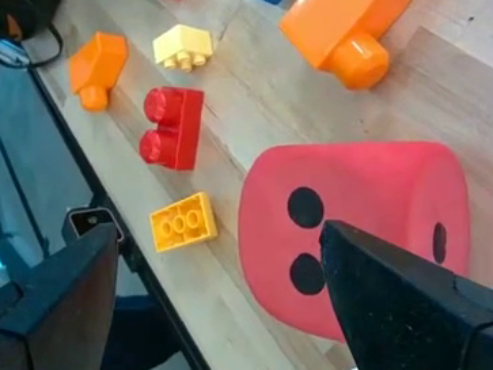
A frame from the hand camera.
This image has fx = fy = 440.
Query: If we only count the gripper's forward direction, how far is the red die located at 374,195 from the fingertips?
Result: ~0.056 m
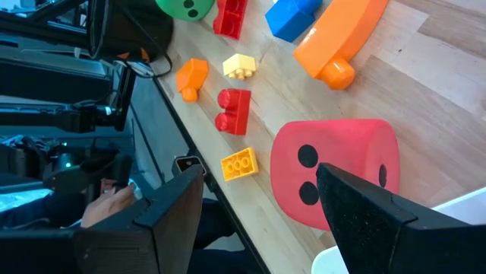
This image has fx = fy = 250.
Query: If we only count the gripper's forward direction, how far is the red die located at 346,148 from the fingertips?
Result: ~0.056 m
